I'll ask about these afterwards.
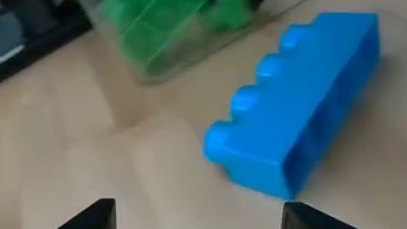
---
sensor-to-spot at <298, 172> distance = 232 millimeters
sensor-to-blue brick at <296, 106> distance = 241 millimeters
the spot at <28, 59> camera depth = 477 millimeters
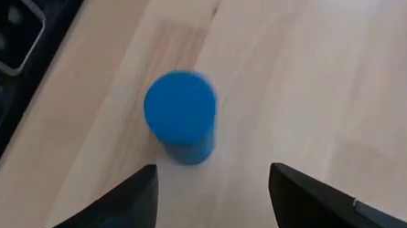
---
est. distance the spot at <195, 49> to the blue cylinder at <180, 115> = 91 millimeters
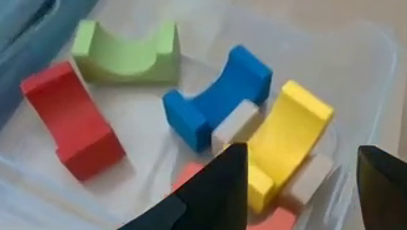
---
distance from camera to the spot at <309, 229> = 221 millimeters
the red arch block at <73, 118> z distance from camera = 241 millimeters
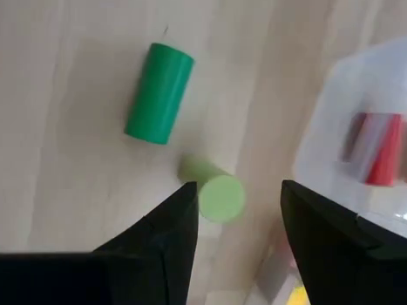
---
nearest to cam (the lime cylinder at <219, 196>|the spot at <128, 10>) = the lime cylinder at <219, 196>
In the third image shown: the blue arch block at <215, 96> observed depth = 238 millimeters
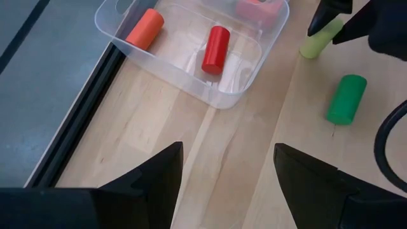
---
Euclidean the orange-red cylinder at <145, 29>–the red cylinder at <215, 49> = 103 millimeters
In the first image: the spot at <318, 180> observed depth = 241 millimeters
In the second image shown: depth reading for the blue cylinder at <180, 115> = 121 millimeters
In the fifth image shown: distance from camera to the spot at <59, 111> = 1162 millimeters
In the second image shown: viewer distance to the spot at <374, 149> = 174 millimeters
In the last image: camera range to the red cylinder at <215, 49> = 276 millimeters
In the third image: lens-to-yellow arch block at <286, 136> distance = 211 millimeters
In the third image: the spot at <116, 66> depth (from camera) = 262 millimeters
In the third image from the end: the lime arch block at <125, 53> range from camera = 267 millimeters
